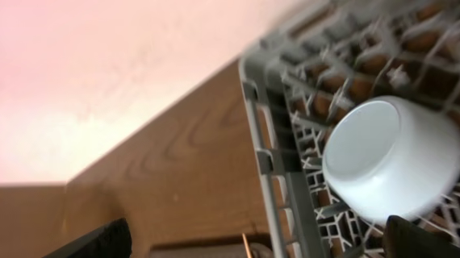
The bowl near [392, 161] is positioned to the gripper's right.
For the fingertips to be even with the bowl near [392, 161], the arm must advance 4 inches.
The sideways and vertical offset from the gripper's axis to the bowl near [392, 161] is 4 inches to the right and 1 inch down.
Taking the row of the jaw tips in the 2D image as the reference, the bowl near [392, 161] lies above it.
